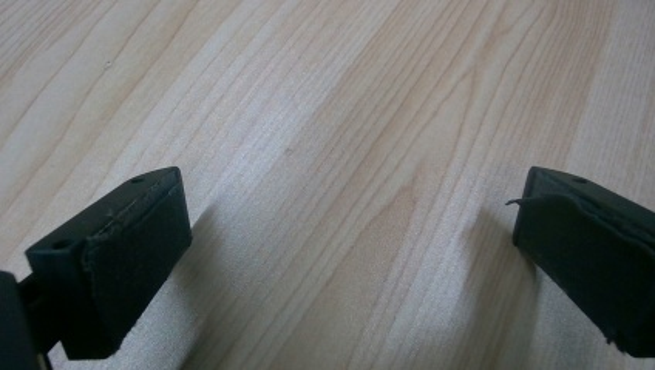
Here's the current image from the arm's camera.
Between point [210, 74] and point [601, 256], the one more in the foreground is point [601, 256].
The 3D distance between point [210, 111] and point [476, 33] comes to 4.0 inches.
Of point [136, 162] and point [476, 33], the more distant from the viewpoint is point [476, 33].
